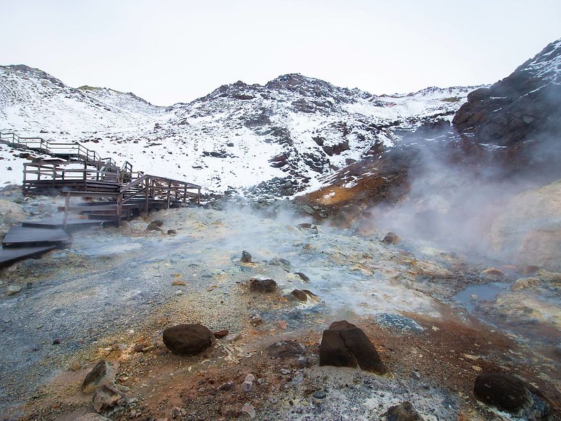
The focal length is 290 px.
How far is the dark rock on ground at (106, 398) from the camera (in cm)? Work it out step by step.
Edges: (91, 403), (120, 392)
True span: about 30.3 cm
Span in the image = sqrt((120 - 91)^2 + (403 - 392)^2) = 31 px
Distance = focal length * true span / span in the image = 290 * 30.3 / 31 = 283.5 cm
